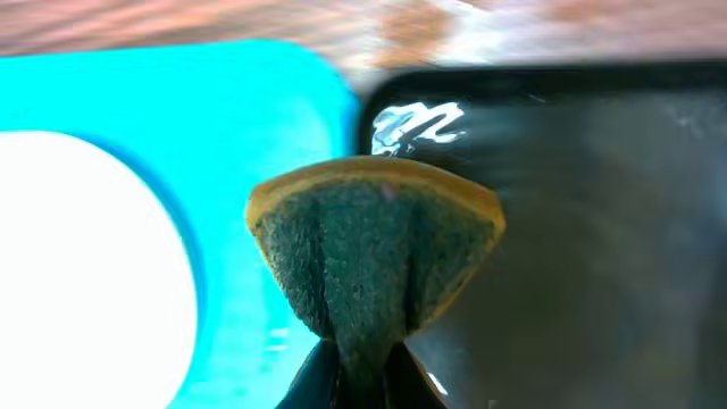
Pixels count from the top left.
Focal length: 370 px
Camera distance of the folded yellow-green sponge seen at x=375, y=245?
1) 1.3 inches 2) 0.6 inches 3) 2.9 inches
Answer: 3)
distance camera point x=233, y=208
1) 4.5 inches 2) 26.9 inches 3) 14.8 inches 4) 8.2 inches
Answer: 4)
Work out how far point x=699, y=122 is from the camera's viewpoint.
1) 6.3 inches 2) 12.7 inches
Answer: 1)
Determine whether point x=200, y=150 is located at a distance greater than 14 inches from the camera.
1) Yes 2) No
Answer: 2)
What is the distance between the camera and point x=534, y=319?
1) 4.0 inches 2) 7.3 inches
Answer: 2)
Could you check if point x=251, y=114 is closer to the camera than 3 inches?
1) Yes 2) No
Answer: 2)
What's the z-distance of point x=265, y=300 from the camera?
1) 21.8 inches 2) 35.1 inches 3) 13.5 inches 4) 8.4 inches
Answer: 4)
